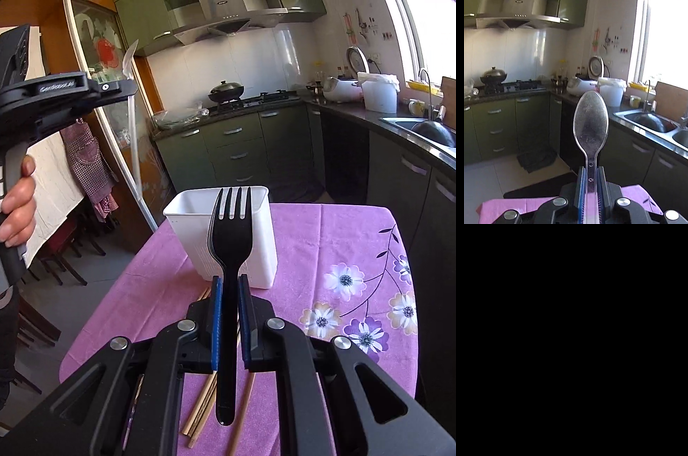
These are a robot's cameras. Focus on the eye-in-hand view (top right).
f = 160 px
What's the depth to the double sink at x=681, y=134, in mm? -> The depth is 880 millimeters.
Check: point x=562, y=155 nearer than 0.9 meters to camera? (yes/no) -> no
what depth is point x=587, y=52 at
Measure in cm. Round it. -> I'd estimate 190 centimeters.
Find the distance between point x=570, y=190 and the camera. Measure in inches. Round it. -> Looks like 3 inches.
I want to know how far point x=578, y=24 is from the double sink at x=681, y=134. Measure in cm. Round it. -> Somewhere around 171 centimeters.
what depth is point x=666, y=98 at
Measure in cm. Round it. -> Its depth is about 115 centimeters.
